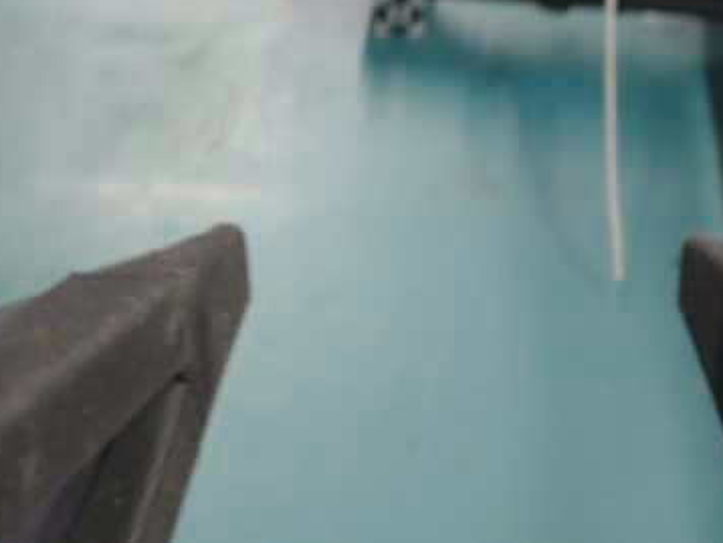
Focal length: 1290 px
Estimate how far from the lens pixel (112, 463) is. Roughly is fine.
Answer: 6 in
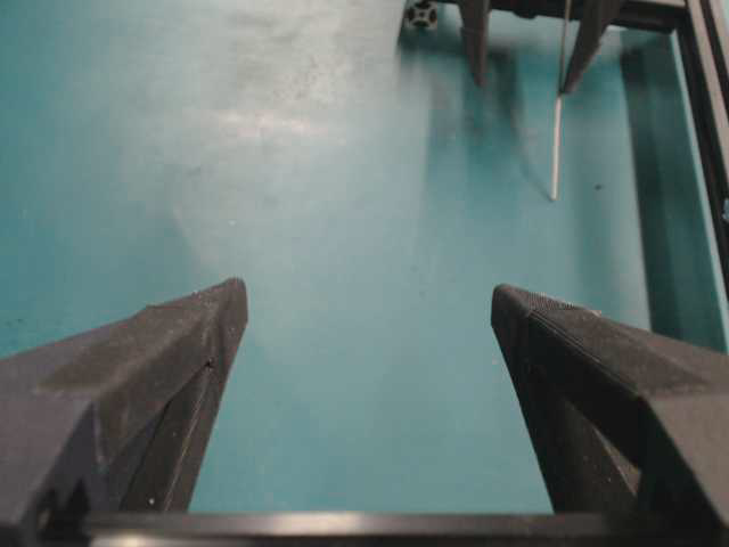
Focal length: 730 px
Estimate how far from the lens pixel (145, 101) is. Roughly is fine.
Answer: 16 in
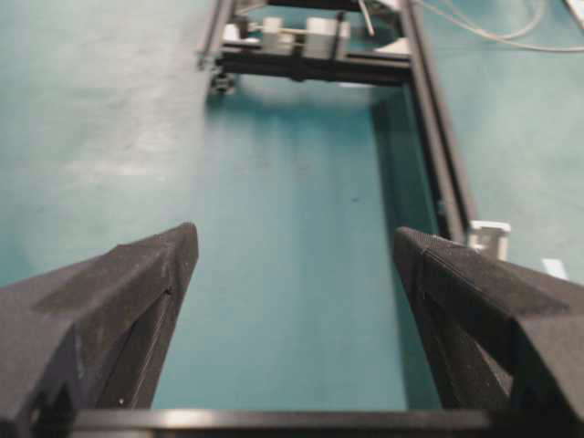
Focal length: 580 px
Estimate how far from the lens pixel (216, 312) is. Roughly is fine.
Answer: 13 in
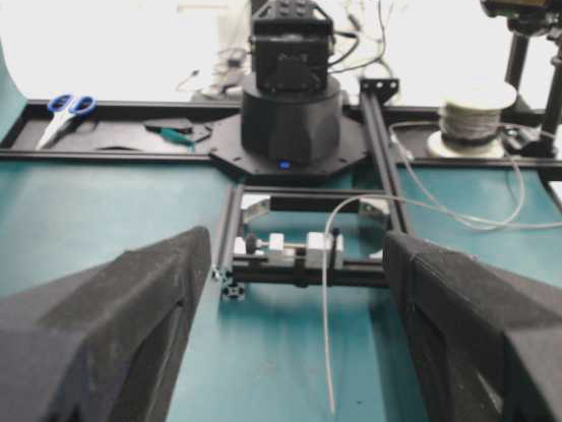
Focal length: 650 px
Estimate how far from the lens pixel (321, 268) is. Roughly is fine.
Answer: 22 in
